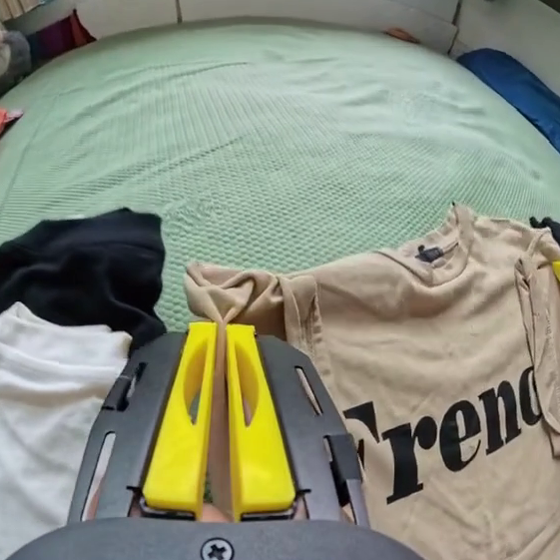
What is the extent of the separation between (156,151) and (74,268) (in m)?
0.255

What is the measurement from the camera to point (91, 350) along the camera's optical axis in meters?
0.128

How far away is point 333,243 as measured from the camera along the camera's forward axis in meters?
0.280

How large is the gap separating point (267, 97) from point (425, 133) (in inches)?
11.02

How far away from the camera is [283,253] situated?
0.870 ft

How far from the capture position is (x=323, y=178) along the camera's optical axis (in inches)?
12.94

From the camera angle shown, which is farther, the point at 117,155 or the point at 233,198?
the point at 117,155

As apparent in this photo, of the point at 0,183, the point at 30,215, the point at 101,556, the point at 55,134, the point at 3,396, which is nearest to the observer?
the point at 101,556

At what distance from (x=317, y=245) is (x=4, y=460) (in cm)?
31.0

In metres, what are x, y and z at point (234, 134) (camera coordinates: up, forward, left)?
(0.201, 0.361, 0.054)

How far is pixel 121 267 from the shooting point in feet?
0.505

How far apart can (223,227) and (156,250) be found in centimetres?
10.2

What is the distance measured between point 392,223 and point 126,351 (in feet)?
0.966

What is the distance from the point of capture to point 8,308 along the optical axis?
5.19 inches

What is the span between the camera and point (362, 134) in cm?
40.1

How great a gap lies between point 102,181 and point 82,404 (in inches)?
11.80

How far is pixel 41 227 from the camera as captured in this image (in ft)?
0.524

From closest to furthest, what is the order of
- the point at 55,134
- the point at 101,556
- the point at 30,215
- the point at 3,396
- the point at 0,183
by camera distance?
1. the point at 101,556
2. the point at 3,396
3. the point at 30,215
4. the point at 0,183
5. the point at 55,134

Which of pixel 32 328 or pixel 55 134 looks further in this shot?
pixel 55 134

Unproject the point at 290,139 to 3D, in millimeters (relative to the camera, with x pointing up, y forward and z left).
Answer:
(191, 366, -21)

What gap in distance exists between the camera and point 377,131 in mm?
416

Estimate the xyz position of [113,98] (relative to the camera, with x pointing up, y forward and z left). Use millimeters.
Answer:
(386, 443, 303)

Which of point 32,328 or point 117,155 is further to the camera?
point 117,155
